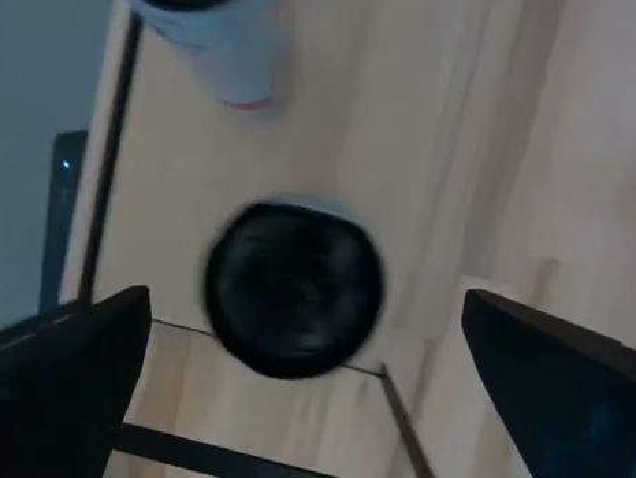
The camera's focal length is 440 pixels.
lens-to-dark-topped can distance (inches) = 5
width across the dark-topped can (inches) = 2
